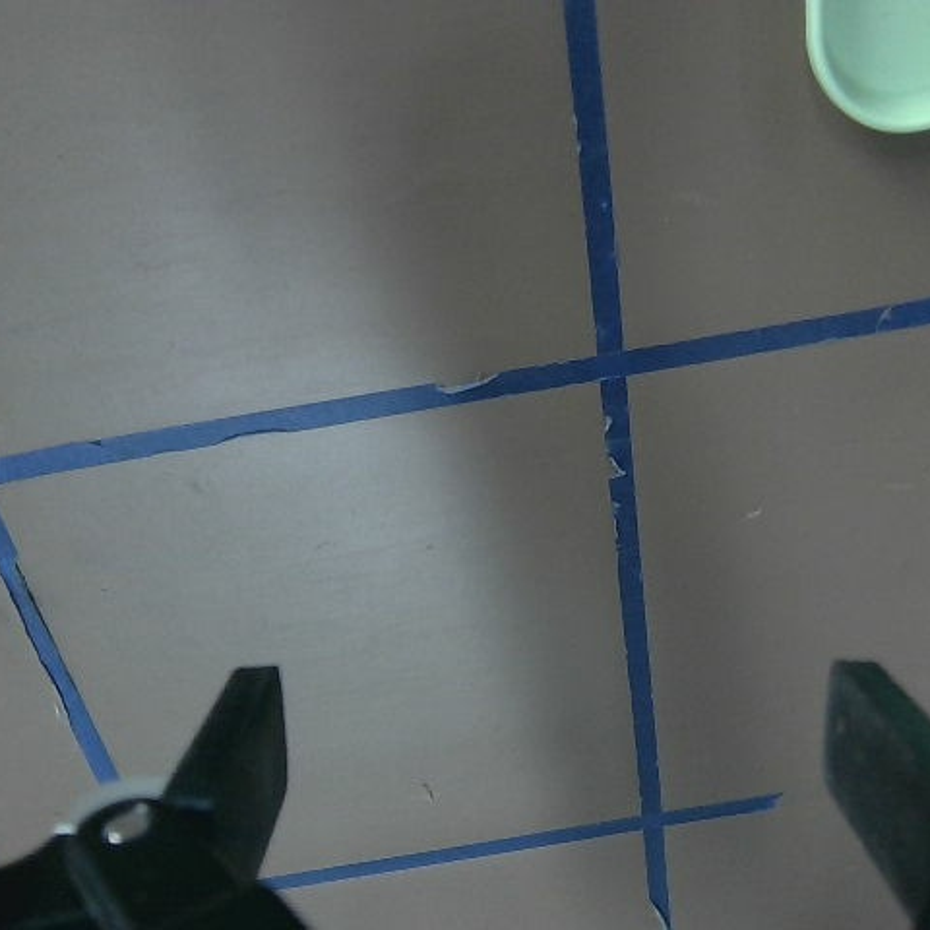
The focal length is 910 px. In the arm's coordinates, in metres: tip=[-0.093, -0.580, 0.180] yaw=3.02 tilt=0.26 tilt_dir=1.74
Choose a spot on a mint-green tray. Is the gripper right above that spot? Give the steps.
Mint-green tray: at (905, 66)
Going straight down, the gripper lands at: (491, 347)
Offset right in the picture ≈ 0.135 m
Offset up in the picture ≈ 0.090 m
Picture right, in the arm's axes = (cos(yaw), sin(yaw)) = (cos(3.02), sin(3.02)) = (-0.993, 0.121)
Picture up, in the arm's axes = (-sin(yaw), cos(yaw)) = (-0.121, -0.993)
Move = offset right × picture right + offset up × picture up = 0.135 × (-0.993, 0.121) + 0.090 × (-0.121, -0.993) = (-0.145, -0.073) m
Goal = tip + move = (-0.093, -0.580) + (-0.145, -0.073) = (-0.238, -0.653) m
Distance to move = √((-0.145)² + (-0.073)²) = 0.162 m
Lined up (within 0.02 m)? 0.162 ≥ 0.02, so no
